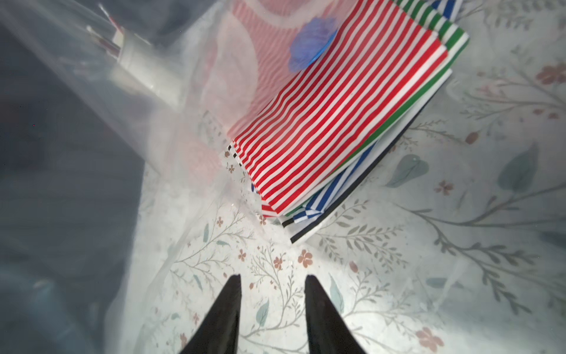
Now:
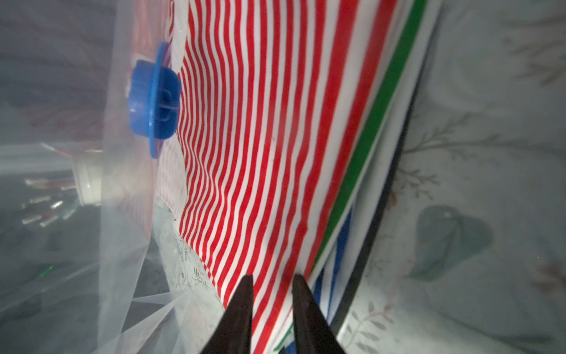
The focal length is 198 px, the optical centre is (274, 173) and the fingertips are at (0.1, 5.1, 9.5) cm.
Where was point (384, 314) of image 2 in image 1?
[363, 204]
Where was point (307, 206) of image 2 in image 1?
[363, 127]
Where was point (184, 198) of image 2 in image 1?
[244, 112]
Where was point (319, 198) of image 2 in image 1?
[371, 125]
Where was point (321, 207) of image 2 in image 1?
[368, 131]
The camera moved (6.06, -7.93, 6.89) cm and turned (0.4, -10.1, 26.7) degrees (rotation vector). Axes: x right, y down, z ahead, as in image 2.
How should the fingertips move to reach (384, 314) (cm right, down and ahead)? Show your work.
Same point in image 1: (363, 204)
Lens distortion: small
With the camera's turn undone = (363, 204) rotated by (-0.4, 10.1, -26.7) degrees = (413, 152)
Shift in y = 152 - 314 = -162 px
Pixels from centre = 152 - 173 = -21 px
Depth = (focal length * move down - pixels from centre * move ahead) / shift = (198 * (-7.93) - (-21) * 6.89) / (-162) = (-1570.14 - (-144.69)) / (-162) = -1425.45 / (-162) = 8.8 cm
Right of the camera: about 4.9 cm
Down from the camera: about 5.8 cm
From the fingertips = (right, down, depth) - fingertips = (4.9, 5.8, 8.8) - (0.1, 5.1, 9.5) = (4.8, 0.7, -0.7) cm
Would the fingertips close on that exact spot? maybe
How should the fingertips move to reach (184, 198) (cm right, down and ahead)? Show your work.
Same point in image 1: (244, 112)
Lens distortion: small, but non-square pixels can throw off triangulation
Depth by eye: about 19.0 cm
Right of the camera: about -8.6 cm
Down from the camera: about 2.2 cm
From the fingertips = (right, down, depth) - fingertips = (-8.6, 2.2, 19.0) - (0.1, 5.1, 9.5) = (-8.7, -2.9, 9.5) cm
Would the fingertips close on that exact spot? no
